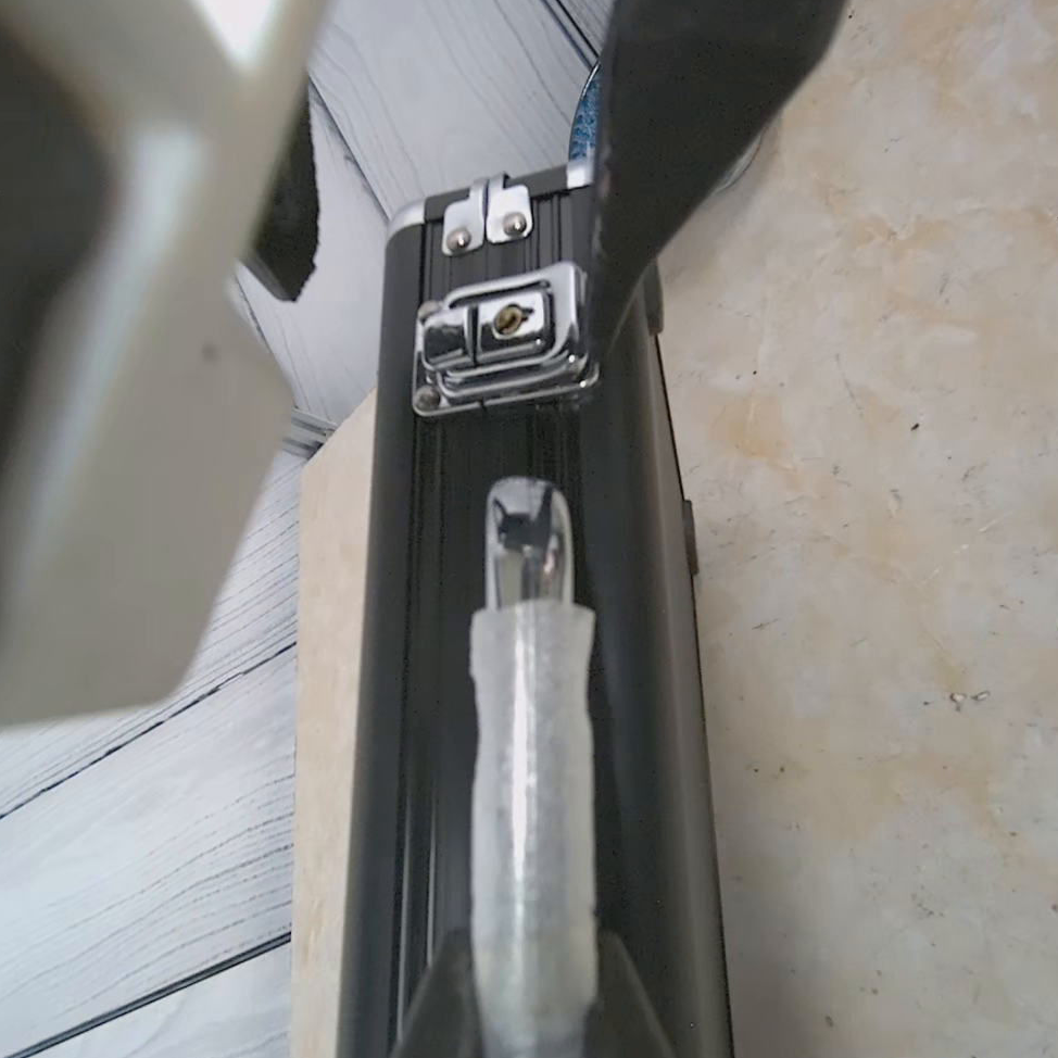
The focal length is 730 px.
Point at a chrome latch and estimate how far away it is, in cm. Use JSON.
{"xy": [500, 340], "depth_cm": 14.7}
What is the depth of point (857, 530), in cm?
28.0
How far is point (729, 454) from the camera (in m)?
0.33
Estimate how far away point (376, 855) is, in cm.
12.5
